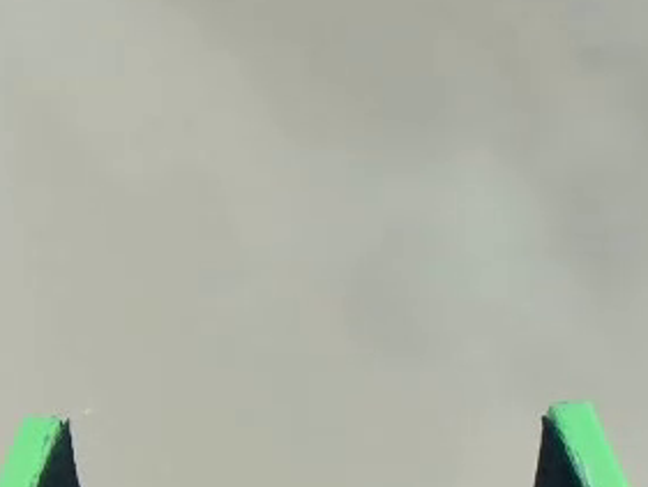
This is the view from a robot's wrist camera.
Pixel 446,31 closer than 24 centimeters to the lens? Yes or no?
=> no
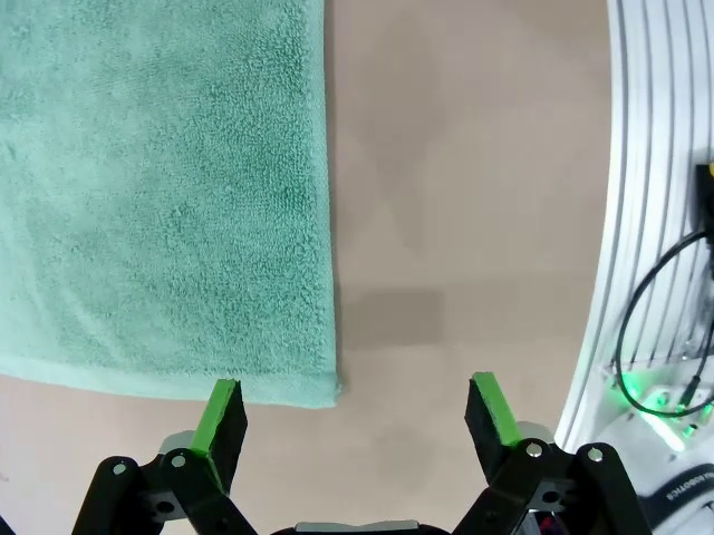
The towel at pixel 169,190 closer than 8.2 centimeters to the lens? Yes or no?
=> no
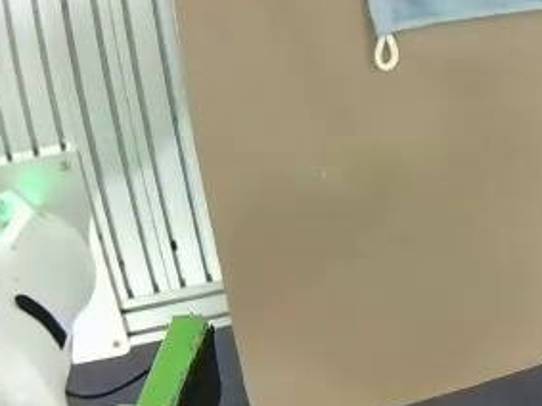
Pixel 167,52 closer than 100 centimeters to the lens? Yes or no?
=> yes
